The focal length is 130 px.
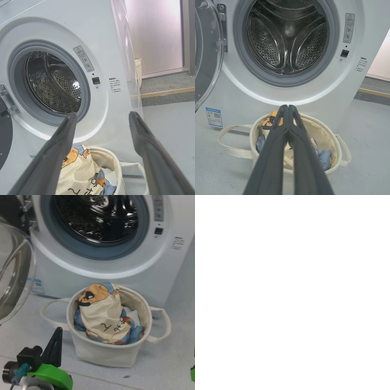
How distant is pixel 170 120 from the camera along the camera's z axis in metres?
0.882

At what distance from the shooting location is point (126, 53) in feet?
1.414

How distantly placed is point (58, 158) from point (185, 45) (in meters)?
1.377

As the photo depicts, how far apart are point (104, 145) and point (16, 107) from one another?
0.410 meters

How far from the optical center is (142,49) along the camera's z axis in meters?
1.280

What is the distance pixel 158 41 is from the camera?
1.213 metres

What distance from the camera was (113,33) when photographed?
34.3 centimetres

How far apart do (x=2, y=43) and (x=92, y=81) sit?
0.338 m

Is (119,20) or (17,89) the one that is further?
(17,89)

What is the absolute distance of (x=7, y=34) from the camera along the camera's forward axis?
1.459 feet

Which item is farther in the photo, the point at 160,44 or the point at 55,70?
the point at 160,44

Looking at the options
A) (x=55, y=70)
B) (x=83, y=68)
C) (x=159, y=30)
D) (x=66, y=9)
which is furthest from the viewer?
(x=159, y=30)

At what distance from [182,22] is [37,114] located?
4.312 ft

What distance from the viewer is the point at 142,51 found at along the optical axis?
128.7 centimetres

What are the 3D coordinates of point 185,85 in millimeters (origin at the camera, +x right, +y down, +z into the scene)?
(678, -95, 1005)

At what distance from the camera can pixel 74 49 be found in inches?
16.03

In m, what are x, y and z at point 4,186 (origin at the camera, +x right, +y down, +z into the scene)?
(-0.542, 0.522, 0.782)

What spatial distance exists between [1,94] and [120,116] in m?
0.475

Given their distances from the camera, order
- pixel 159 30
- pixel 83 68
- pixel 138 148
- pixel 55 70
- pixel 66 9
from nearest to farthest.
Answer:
pixel 138 148 < pixel 66 9 < pixel 83 68 < pixel 55 70 < pixel 159 30

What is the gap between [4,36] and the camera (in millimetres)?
449

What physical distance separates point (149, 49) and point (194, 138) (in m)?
0.885

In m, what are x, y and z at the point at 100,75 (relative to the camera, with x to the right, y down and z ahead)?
(0.011, -0.068, 0.422)

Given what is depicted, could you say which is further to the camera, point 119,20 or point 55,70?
point 55,70
